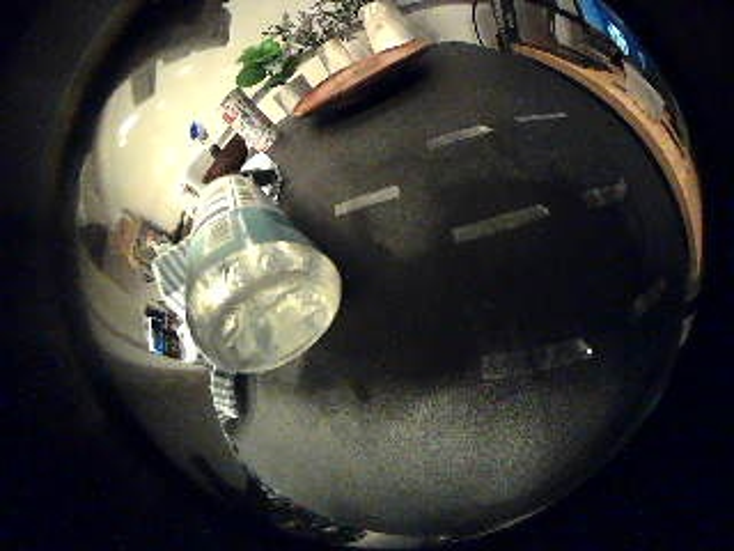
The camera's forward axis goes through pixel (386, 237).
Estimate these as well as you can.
Of the spot at pixel (324, 175) and the spot at pixel (466, 109), the shallower in depth is the spot at pixel (466, 109).
Along the camera's viewing axis, the spot at pixel (482, 148) is 9.9 centimeters out.
In this image, the spot at pixel (446, 138) is behind the spot at pixel (514, 272) by roughly 5.2 centimeters.
